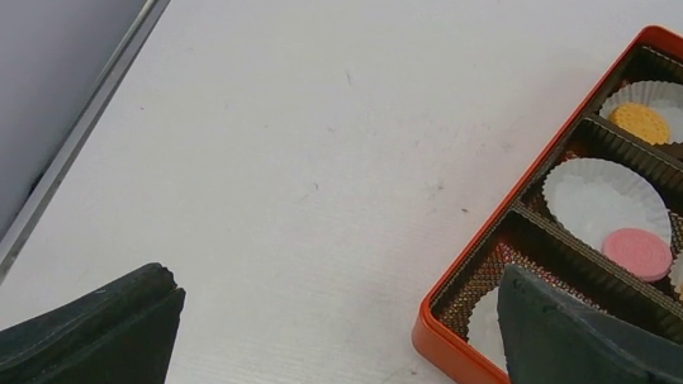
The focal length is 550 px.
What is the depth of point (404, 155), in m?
0.444
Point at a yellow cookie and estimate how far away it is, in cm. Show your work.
Location: (636, 117)
Endpoints: (616, 107), (670, 136)
Span in pixels = √((670 − 616)² + (136 − 107)²) = 61 px
Real span ≈ 4.8 cm
Distance = focal length × real span ÷ span in pixels = 550 × 4.8 ÷ 61 = 43.3 cm
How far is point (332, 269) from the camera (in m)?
0.392
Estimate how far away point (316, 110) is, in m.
0.465
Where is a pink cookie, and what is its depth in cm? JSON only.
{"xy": [632, 246], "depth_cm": 38.5}
